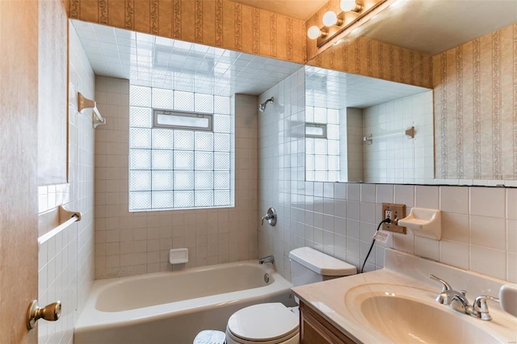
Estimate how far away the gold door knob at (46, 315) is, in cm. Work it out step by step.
Endpoints: (26, 315), (60, 315)
Actual size ≈ 8.6 cm
Size in the image = 60 − 26 = 34 px
Focal length ≈ 260 px
Distance from the camera = focal length × actual size / size in the image = 260 × 8.6 / 34 = 65.8 cm
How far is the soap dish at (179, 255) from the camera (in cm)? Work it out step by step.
Endpoints: (168, 256), (188, 256)
Actual size ≈ 19.1 cm
Size in the image = 188 − 168 = 20 px
Distance from the camera = focal length × actual size / size in the image = 260 × 19.1 / 20 = 248.3 cm
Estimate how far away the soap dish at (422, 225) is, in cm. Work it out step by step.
Endpoints: (397, 224), (441, 224)
Actual size ≈ 18.1 cm
Size in the image = 441 − 397 = 44 px
Distance from the camera = focal length × actual size / size in the image = 260 × 18.1 / 44 = 107.0 cm
